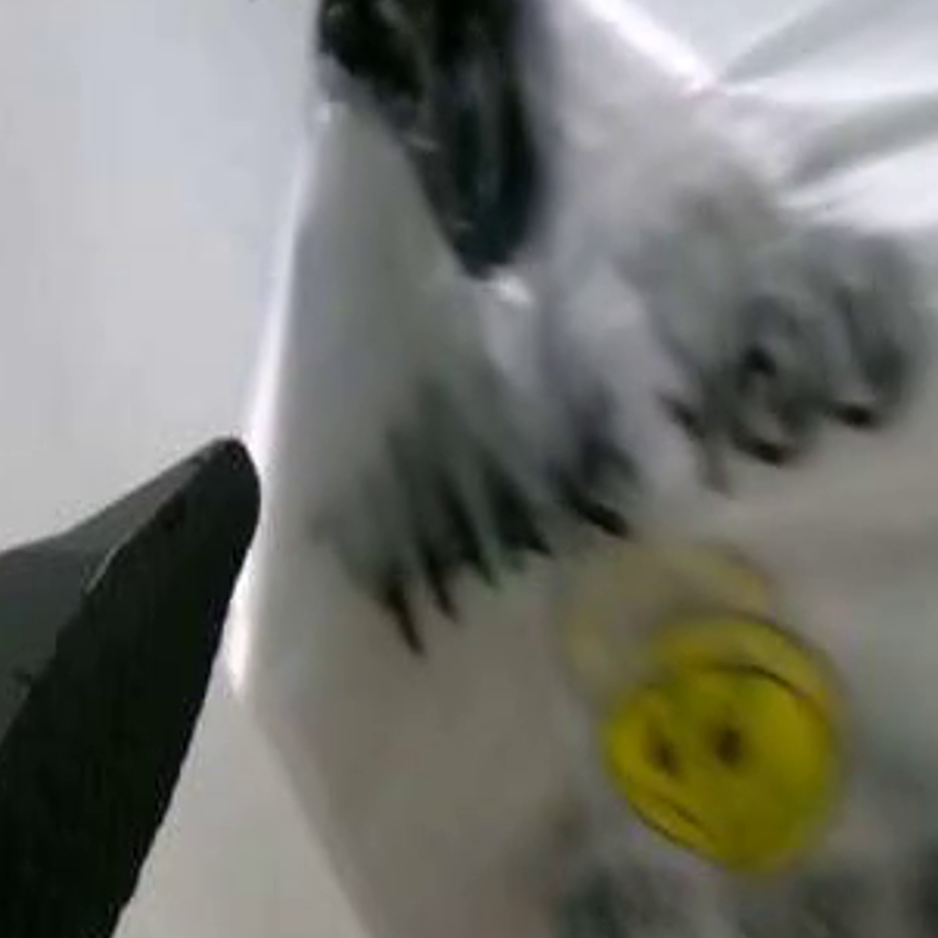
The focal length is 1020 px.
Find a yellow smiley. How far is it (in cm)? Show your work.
Pixel: (725, 731)
Opposite edges: (634, 680), (838, 800)
Apparent size = √((838 − 634)² + (800 − 680)²) = 237 px
True size ≈ 7.7 cm
Distance from the camera = focal length × true size ÷ apparent size = 1020 × 7.7 ÷ 237 = 33.1 cm
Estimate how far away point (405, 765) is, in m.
0.38
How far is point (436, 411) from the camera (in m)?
0.37
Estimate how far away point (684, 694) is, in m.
0.35
